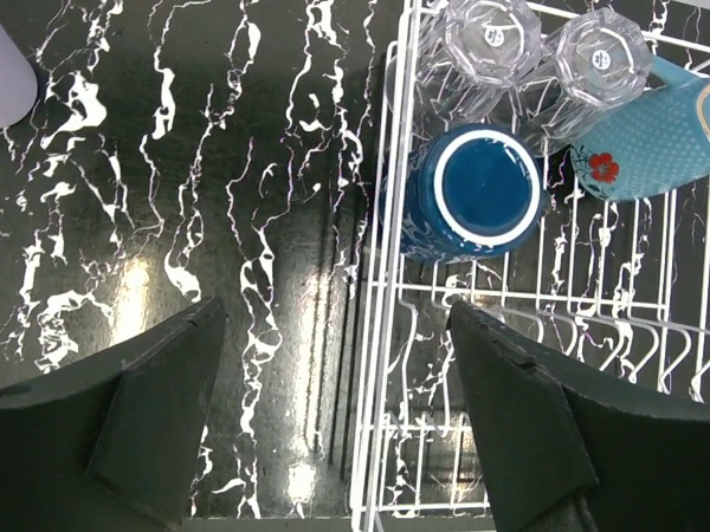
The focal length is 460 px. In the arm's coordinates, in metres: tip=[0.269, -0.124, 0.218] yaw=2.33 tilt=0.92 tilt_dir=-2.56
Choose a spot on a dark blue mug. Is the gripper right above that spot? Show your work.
Dark blue mug: at (473, 198)
Going straight down, the gripper lands at: (277, 286)
Offset right in the image ≈ 0.107 m
Offset up in the image ≈ 0.057 m
Image right, in the arm's axes = (cos(yaw), sin(yaw)) = (cos(2.33), sin(2.33)) = (-0.688, 0.725)
Image up, in the arm's axes = (-sin(yaw), cos(yaw)) = (-0.725, -0.688)
Move = offset right × image right + offset up × image up = 0.107 × (-0.688, 0.725) + 0.057 × (-0.725, -0.688) = (-0.115, 0.038) m
Target = tip + move = (0.269, -0.124) + (-0.115, 0.038) = (0.154, -0.086) m
Length of the move = √((-0.115)² + 0.038²) = 0.121 m
Lined up (within 0.02 m)? 0.121 ≥ 0.02, so no
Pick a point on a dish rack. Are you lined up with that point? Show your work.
Dish rack: at (607, 289)
Going straight down, the gripper lands at: (277, 286)
Offset right in the image ≈ 0.301 m
Offset up in the image ≈ -0.001 m
Image right, in the arm's axes = (cos(yaw), sin(yaw)) = (cos(2.33), sin(2.33)) = (-0.688, 0.725)
Image up, in the arm's axes = (-sin(yaw), cos(yaw)) = (-0.725, -0.688)
Move = offset right × image right + offset up × image up = 0.301 × (-0.688, 0.725) + (-0.001) × (-0.725, -0.688) = (-0.206, 0.219) m
Target = tip + move = (0.269, -0.124) + (-0.206, 0.219) = (0.063, 0.095) m
Length of the move = √((-0.206)² + 0.219²) = 0.301 m
Lined up (within 0.02 m)? 0.301 ≥ 0.02, so no
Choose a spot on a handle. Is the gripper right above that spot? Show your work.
Handle: at (665, 70)
Going straight down, the gripper lands at: (277, 286)
Offset right in the image ≈ 0.250 m
Offset up in the image ≈ 0.153 m
Image right, in the arm's axes = (cos(yaw), sin(yaw)) = (cos(2.33), sin(2.33)) = (-0.688, 0.725)
Image up, in the arm's axes = (-sin(yaw), cos(yaw)) = (-0.725, -0.688)
Move = offset right × image right + offset up × image up = 0.250 × (-0.688, 0.725) + 0.153 × (-0.725, -0.688) = (-0.283, 0.076) m
Target = tip + move = (0.269, -0.124) + (-0.283, 0.076) = (-0.014, -0.048) m
Length of the move = √((-0.283)² + 0.076²) = 0.293 m
Lined up (within 0.02 m)? 0.293 ≥ 0.02, so no
